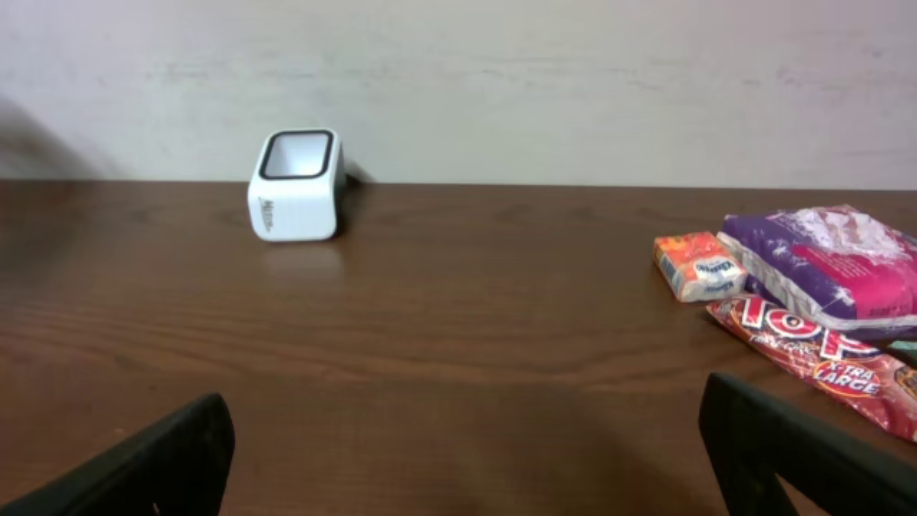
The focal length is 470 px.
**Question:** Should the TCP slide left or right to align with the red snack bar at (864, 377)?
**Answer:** Right

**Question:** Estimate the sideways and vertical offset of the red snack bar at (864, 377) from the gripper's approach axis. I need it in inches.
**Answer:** 10.3 inches right, 4.8 inches down

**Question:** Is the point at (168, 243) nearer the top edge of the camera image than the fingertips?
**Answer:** Yes

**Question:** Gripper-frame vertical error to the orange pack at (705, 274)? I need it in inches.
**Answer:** 3.9 inches down

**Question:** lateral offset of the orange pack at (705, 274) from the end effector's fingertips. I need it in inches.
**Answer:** 8.0 inches right

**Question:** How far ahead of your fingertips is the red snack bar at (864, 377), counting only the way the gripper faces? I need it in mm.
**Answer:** Roughly 166 millimeters

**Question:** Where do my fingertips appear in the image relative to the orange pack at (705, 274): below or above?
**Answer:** Below

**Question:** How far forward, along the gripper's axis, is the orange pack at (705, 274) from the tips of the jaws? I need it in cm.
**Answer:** Roughly 26.8 centimeters

